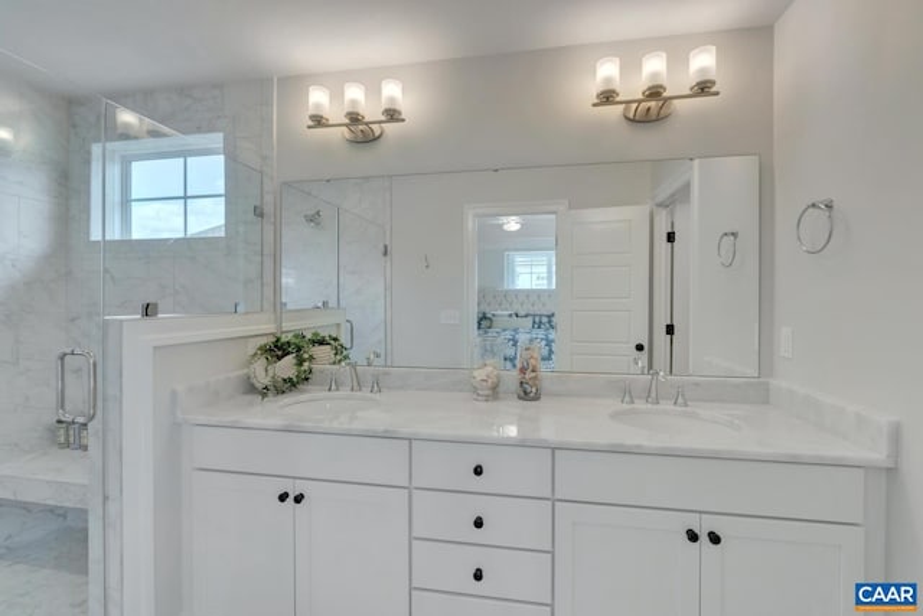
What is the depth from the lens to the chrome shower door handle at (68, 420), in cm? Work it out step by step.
Edges: (77, 348), (75, 449)
Real span across the line of sight ≈ 37.9 cm
Apparent span = √((77 - 75)² + (449 - 348)²) = 101 px
Focal length ≈ 450 px
Distance = focal length · real span / apparent span = 450 · 37.9 / 101 = 168.9 cm
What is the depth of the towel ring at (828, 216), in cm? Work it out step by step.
Edges: (815, 200), (815, 254)
Real span across the line of sight ≈ 17.7 cm
Apparent span = 254 - 200 = 54 px
Distance = focal length · real span / apparent span = 450 · 17.7 / 54 = 147.5 cm
